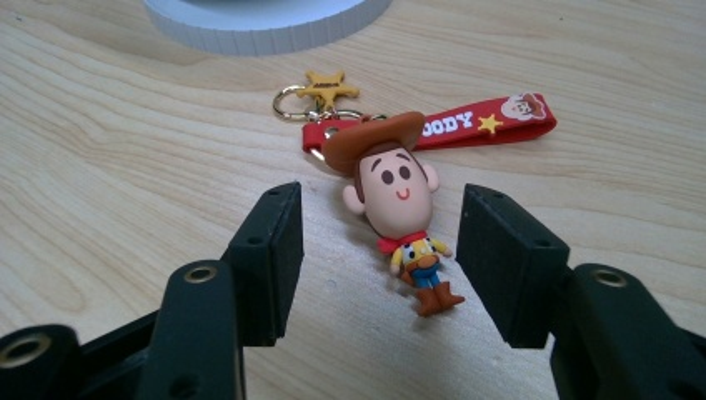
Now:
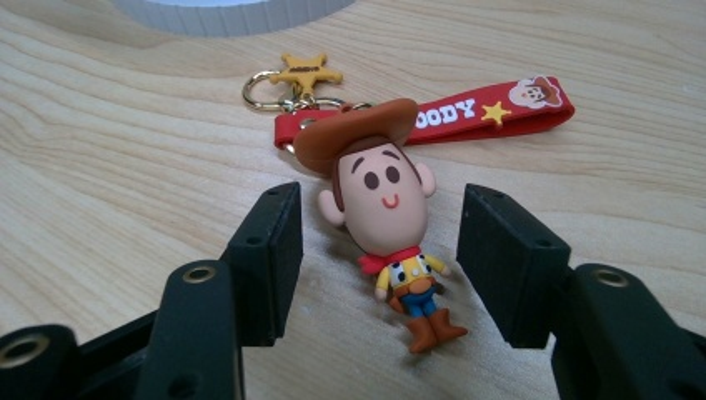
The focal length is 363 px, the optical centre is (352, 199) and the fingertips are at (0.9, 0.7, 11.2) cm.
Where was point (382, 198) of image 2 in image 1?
[396, 191]
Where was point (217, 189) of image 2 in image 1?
[254, 185]
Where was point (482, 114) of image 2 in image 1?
[478, 124]
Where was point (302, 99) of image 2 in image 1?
[325, 110]
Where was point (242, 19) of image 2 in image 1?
[270, 40]
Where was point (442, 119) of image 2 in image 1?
[444, 128]
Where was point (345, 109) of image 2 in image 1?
[364, 119]
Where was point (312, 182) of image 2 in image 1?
[334, 180]
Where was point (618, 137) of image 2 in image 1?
[594, 145]
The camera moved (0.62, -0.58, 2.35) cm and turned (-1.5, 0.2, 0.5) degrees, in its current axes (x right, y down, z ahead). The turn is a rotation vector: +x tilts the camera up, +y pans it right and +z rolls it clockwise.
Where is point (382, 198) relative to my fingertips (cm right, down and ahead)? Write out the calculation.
Match in image 1: (396, 191)
Lens distortion: small
With the camera's turn undone = (396, 191) rotated by (1.5, -0.2, -0.5) degrees = (395, 181)
Shift in y = 181 - 198 = -17 px
Pixels from centre = 181 - 199 = -18 px
Depth = (focal length * move down - pixels from centre * move ahead) / shift = (363 * (-0.58) - (-18) * 2.35) / (-17) = (-210.54 - (-42.3)) / (-17) = -168.24 / (-17) = 9.9 cm
Right of the camera = (x - centre x) * depth / focal length = (382 - 352) * 9.9 / 363 = 0.8 cm
Down from the camera = (y - centre y) * depth / focal length = (198 - 199) * 9.9 / 363 = 0.0 cm
From the fingertips = (right, down, depth) - fingertips = (0.8, 0.0, 9.9) - (0.9, 0.7, 11.2) = (-0.1, -0.7, -1.3) cm
Is that point where the fingertips would close? maybe
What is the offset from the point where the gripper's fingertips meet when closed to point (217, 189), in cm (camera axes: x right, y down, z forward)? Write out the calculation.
Match in image 1: (254, 185)
Lens distortion: small
With the camera's turn undone = (254, 185) rotated by (1.5, -0.2, -0.5) degrees = (252, 176)
Shift in x = 252 - 217 = 35 px
Pixels from centre = 252 - 352 = -100 px
Depth = (focal length * move right - pixels from centre * move ahead) / shift = (363 * 0.62 - (-100) * 2.35) / 35 = (225.06 - (-235)) / 35 = 460.06 / 35 = 13.1 cm
Right of the camera = (x - centre x) * depth / focal length = (217 - 352) * 13.1 / 363 = -4.9 cm
Down from the camera = (y - centre y) * depth / focal length = (189 - 199) * 13.1 / 363 = -0.4 cm
From the fingertips = (right, down, depth) - fingertips = (-4.9, -0.4, 13.1) - (0.9, 0.7, 11.2) = (-5.8, -1.1, 1.9) cm
Is that point where the fingertips would close? no
